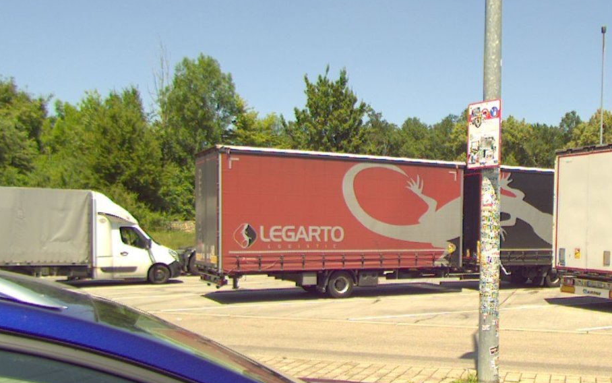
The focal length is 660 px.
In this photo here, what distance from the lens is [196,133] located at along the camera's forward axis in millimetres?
42235

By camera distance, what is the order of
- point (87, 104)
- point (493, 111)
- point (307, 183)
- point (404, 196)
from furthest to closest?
1. point (87, 104)
2. point (404, 196)
3. point (307, 183)
4. point (493, 111)

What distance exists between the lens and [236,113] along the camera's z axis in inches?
1715

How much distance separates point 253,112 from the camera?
4739 centimetres

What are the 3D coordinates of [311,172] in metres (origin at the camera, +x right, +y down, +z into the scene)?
(0.20, -0.48, 18.88)

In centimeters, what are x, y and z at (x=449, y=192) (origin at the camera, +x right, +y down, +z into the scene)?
(451, 2, 2055)

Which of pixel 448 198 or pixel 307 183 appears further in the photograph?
pixel 448 198

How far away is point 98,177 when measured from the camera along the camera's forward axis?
129 feet

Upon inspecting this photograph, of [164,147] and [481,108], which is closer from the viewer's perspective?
[481,108]

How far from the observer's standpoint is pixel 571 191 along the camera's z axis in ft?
54.0

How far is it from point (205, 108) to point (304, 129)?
22.2 ft

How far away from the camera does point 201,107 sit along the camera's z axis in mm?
42297

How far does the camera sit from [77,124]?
44387mm

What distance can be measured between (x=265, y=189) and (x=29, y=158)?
28.7 metres

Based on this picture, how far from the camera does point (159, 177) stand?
3991cm

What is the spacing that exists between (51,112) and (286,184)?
3638cm

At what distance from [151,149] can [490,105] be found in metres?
35.5

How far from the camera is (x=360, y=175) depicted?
19.4m

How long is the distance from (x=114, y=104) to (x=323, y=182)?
2450 cm

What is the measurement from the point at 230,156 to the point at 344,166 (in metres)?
3.28

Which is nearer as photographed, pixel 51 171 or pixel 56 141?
pixel 51 171

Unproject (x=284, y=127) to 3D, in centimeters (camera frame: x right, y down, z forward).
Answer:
(-137, -417, 4732)

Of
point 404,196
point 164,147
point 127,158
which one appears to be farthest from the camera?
point 164,147
